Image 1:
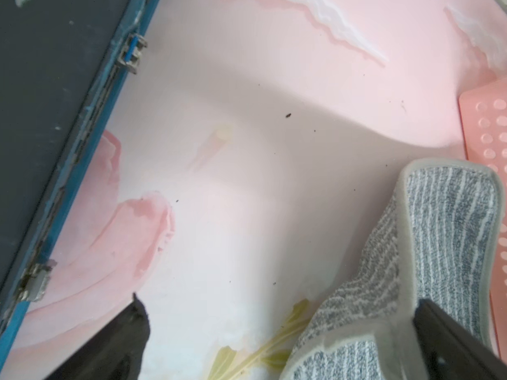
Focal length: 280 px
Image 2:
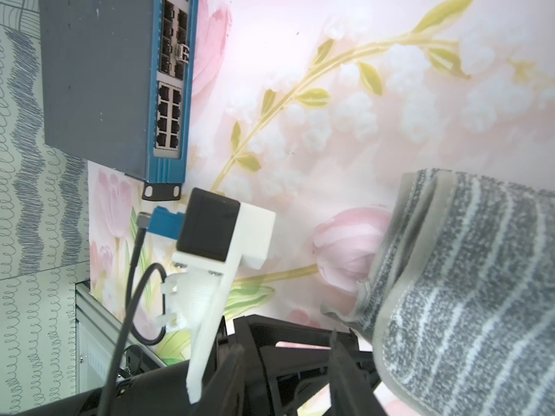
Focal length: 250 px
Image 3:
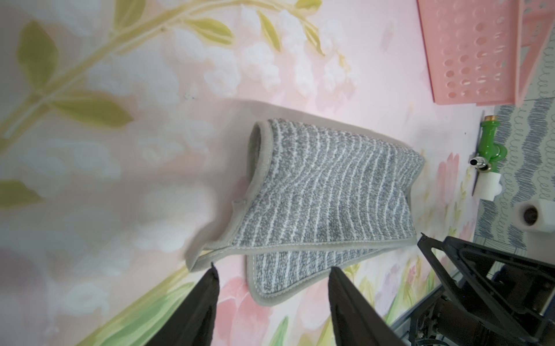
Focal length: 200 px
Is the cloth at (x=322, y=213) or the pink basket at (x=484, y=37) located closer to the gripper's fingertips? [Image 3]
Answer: cloth
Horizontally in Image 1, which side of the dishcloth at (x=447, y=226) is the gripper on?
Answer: left
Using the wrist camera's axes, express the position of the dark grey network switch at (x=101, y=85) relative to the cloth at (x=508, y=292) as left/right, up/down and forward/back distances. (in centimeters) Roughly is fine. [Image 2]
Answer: left 32, up 17, forward 15
